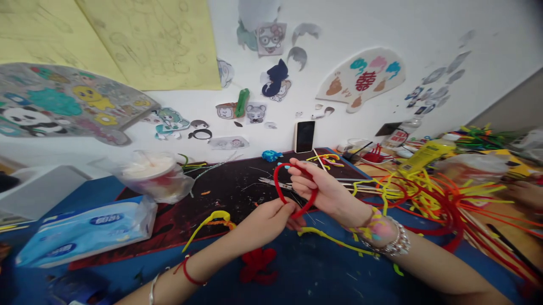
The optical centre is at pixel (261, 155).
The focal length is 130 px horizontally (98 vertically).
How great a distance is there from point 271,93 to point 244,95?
0.082m

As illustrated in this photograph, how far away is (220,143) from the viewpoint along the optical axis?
475 mm

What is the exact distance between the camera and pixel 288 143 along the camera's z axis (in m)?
0.547

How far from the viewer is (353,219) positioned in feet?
0.597

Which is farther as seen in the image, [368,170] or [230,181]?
[368,170]

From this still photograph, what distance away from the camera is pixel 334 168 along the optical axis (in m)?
0.465

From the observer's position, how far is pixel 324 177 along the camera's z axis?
7.99 inches

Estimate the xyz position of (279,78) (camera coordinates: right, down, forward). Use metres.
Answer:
(0.049, -0.278, 0.363)

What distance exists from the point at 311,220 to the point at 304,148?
1.313 ft

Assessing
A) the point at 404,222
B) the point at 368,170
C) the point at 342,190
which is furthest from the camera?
the point at 368,170

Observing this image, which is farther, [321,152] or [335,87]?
[321,152]

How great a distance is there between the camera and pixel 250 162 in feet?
1.686

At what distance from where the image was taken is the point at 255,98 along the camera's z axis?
0.388 metres

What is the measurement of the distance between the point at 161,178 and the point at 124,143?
262 mm

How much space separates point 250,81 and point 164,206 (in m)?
0.469

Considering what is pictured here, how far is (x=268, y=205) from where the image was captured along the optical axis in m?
0.205

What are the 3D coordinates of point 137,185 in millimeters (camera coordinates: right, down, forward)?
(-247, 77, 266)

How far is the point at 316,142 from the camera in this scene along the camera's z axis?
0.575m

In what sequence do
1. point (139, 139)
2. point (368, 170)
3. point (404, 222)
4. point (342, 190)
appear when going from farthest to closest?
point (368, 170)
point (139, 139)
point (404, 222)
point (342, 190)

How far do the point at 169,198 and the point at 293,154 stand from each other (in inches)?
17.02

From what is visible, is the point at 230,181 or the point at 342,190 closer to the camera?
the point at 342,190

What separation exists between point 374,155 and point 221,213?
63.8 centimetres

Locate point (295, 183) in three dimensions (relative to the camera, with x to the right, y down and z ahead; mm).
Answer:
(57, 61, 221)
